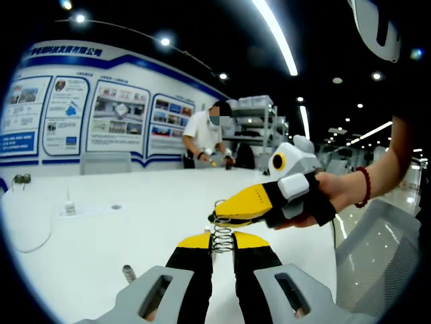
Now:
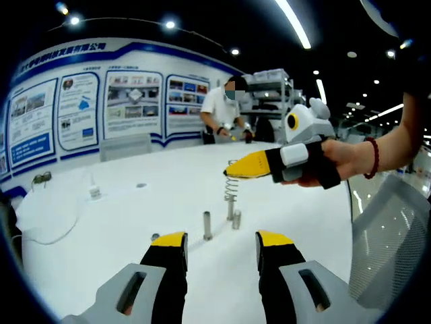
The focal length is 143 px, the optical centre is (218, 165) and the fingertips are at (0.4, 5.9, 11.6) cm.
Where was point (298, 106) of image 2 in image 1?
[284, 144]
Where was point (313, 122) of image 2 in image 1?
[302, 156]
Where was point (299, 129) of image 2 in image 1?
[287, 167]
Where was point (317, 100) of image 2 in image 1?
[301, 138]
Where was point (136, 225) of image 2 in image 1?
[109, 251]
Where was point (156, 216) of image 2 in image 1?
[131, 242]
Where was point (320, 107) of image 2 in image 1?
[305, 144]
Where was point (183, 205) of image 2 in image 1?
[159, 233]
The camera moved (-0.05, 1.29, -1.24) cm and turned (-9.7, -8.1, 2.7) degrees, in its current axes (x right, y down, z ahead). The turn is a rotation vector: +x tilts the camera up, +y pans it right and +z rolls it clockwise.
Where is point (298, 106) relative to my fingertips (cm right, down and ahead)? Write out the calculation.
Match in image 1: (284, 144)
Lens distortion: too large to triangulate
Depth by eye ≈ 18.2 cm
Right of the camera ≈ 12.3 cm
Down from the camera ≈ -9.1 cm
Offset = (right, down, depth) − fingertips = (12.3, -9.1, 18.2) − (0.4, 5.9, 11.6) = (11.9, -15.0, 6.6) cm
Between the fingers? no
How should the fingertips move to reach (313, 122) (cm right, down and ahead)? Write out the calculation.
Match in image 1: (302, 156)
Lens distortion: too large to triangulate
Depth by eye ≈ 16.1 cm
Right of the camera ≈ 13.2 cm
Down from the camera ≈ -6.0 cm
Offset = (right, down, depth) − fingertips = (13.2, -6.0, 16.1) − (0.4, 5.9, 11.6) = (12.8, -11.9, 4.5) cm
Between the fingers? no
